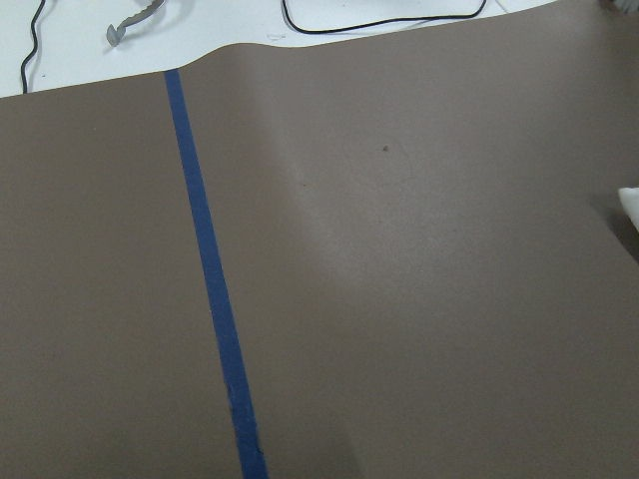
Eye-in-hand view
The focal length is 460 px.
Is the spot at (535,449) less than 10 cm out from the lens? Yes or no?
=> No.
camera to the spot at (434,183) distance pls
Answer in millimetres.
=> 285 mm.
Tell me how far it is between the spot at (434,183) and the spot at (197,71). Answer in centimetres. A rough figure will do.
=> 19 cm.
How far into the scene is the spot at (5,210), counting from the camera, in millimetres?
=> 266 mm.
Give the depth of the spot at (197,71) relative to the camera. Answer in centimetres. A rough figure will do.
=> 33 cm.
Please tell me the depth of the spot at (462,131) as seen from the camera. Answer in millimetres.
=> 310 mm.
